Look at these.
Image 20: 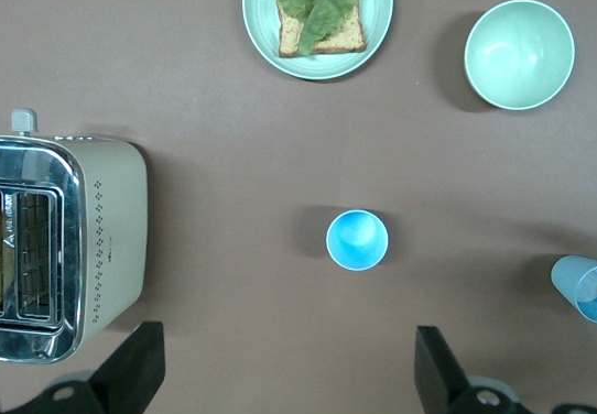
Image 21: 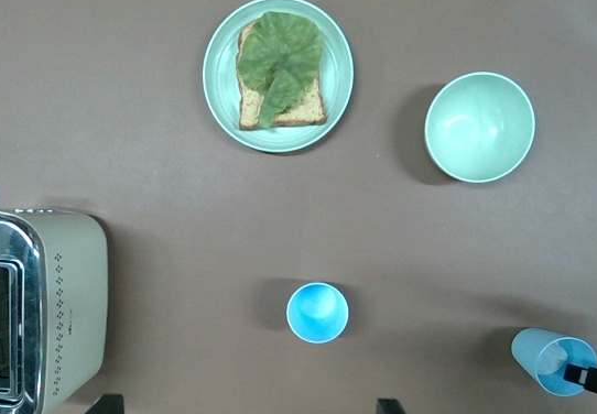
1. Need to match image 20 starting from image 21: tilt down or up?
down
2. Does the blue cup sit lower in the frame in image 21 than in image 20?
yes
